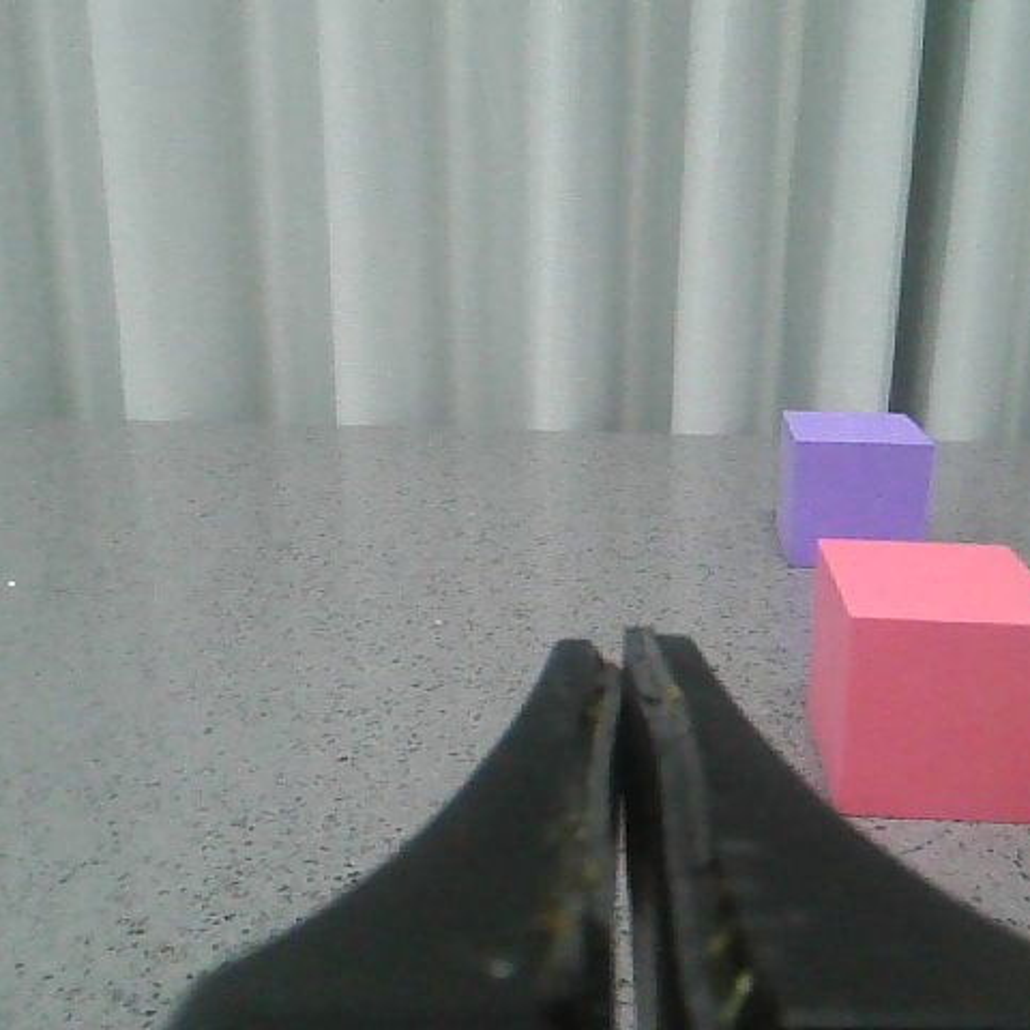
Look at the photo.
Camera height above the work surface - 174 millimeters
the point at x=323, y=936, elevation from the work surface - 130 millimeters
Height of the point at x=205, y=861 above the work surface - 0 millimeters
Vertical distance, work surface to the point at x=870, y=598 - 61 millimeters
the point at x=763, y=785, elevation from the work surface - 127 millimeters
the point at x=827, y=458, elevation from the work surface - 51 millimeters
